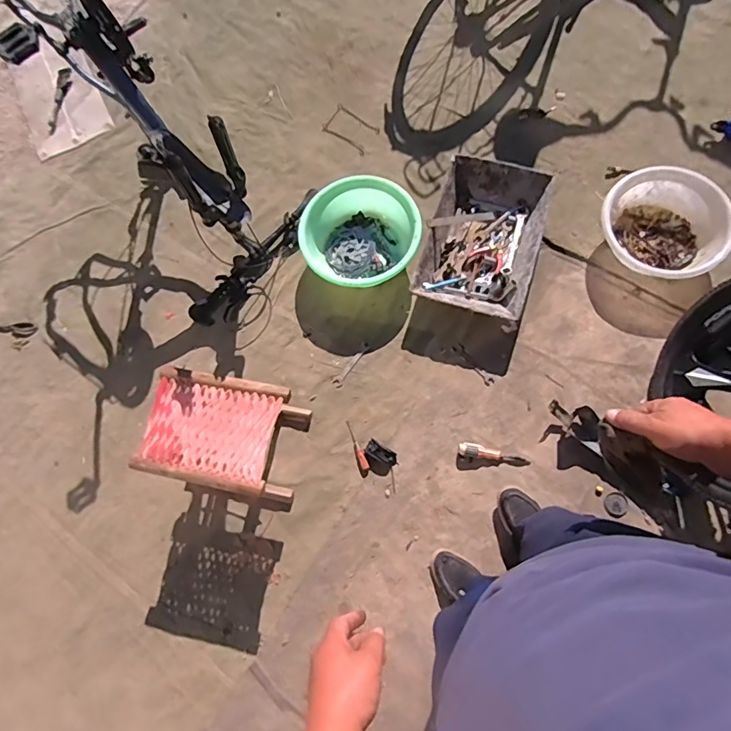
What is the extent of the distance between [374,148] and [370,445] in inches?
37.91

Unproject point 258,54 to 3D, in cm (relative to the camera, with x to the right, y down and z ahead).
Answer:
(-38.0, -110.4, 170.3)

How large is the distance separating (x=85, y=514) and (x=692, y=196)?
1.93 metres

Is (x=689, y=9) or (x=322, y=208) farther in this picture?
(x=689, y=9)

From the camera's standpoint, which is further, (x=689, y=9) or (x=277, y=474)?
(x=689, y=9)

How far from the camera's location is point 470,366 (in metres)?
1.35

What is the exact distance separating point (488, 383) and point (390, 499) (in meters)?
0.41

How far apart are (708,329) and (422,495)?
32.44 inches

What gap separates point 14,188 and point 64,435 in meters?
0.87

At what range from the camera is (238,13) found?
1737 mm

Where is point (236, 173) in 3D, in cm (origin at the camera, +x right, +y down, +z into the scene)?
(-30.3, -45.2, 112.7)

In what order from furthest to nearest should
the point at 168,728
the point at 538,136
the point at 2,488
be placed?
the point at 538,136 → the point at 2,488 → the point at 168,728

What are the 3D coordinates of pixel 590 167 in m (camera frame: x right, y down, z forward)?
(0.703, -0.620, 1.499)

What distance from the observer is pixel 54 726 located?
1197 millimetres

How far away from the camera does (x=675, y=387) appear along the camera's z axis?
120.0 cm

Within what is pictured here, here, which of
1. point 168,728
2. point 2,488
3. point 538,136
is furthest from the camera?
point 538,136

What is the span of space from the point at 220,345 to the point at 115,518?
565 millimetres

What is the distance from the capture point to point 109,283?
150.8 cm

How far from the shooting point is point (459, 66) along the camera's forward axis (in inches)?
64.40

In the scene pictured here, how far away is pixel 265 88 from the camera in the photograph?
1666 mm

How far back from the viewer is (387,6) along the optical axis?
169.7cm

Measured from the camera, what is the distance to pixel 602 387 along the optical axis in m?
1.30

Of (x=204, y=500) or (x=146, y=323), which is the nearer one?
(x=204, y=500)
